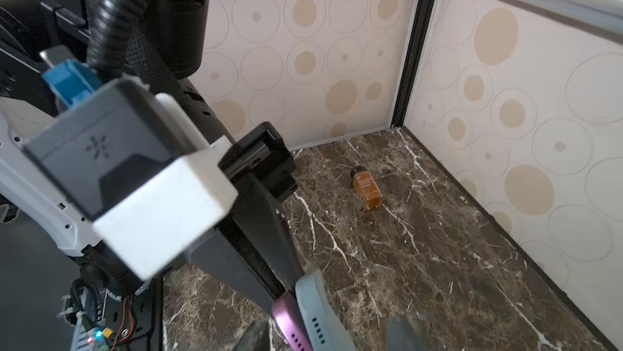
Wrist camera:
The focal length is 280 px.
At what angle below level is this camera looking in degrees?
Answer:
44
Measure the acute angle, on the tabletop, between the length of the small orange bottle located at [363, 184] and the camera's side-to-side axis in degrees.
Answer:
72
